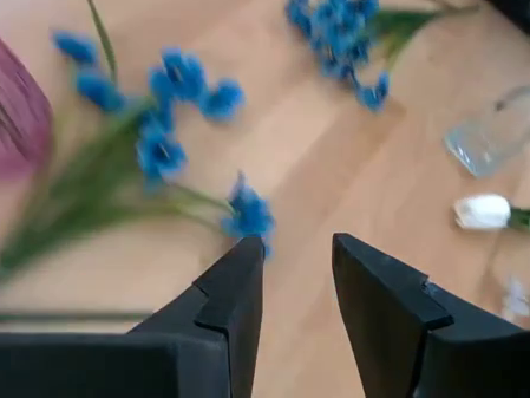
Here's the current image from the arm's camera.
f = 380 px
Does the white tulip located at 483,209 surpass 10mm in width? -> yes
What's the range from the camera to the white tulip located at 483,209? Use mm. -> about 332mm
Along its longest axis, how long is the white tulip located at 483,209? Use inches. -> about 1.8in
